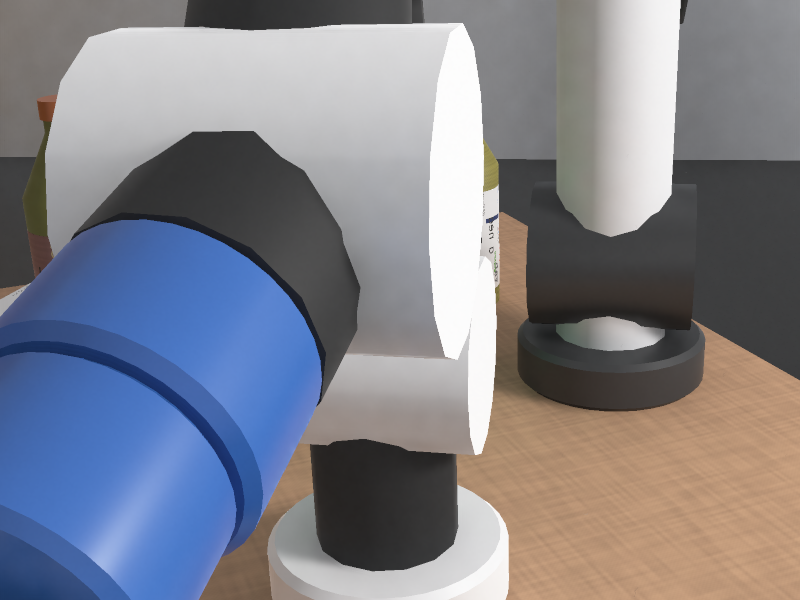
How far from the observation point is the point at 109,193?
29.2 centimetres

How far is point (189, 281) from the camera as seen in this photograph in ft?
0.784

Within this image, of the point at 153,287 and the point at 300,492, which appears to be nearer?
the point at 153,287

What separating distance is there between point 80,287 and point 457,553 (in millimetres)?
362

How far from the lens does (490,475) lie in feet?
2.294

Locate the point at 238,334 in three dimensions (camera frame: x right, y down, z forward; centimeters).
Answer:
(-3.4, 0.7, 23.8)

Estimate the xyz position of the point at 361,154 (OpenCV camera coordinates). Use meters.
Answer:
(-0.009, -0.036, 0.277)

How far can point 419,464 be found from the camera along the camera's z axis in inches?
20.97

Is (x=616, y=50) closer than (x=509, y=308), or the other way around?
(x=616, y=50)

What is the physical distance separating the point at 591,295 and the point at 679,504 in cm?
16.4

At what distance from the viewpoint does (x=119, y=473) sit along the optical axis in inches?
8.12

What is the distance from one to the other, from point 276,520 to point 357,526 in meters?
0.131

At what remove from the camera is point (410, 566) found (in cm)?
54.9

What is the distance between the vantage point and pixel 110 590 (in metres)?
0.196

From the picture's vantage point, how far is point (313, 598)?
535 mm

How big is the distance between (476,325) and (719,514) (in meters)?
0.232

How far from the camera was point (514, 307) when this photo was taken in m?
0.964

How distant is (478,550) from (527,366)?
0.260m

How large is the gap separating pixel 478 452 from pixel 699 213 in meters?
3.129

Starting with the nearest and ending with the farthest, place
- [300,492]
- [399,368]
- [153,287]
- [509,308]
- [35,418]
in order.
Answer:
[35,418], [153,287], [399,368], [300,492], [509,308]

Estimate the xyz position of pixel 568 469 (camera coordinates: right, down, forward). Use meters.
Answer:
(0.105, 0.105, 0.702)

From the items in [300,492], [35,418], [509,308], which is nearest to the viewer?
[35,418]
